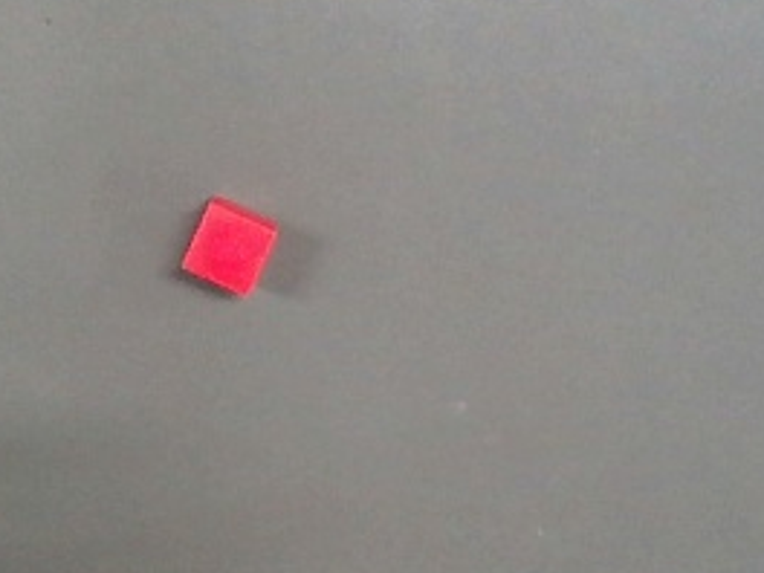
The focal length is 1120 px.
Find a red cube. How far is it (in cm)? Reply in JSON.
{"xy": [227, 247], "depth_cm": 54.6}
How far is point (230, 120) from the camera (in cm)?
56.3
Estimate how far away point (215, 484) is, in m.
0.61
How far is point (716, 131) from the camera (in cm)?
57.0
